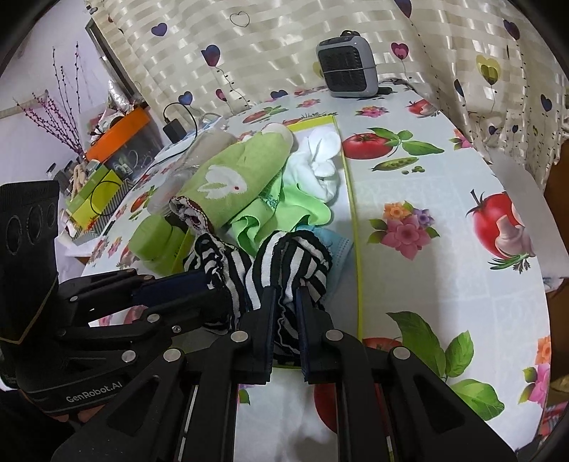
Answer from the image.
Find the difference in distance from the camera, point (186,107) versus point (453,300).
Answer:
roughly 44.4 cm
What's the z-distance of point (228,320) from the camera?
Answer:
roughly 12.9 cm
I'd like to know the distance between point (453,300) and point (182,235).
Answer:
roughly 24.5 cm
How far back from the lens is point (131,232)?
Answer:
roughly 35.9 cm
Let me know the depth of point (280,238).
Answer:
roughly 12.5 cm
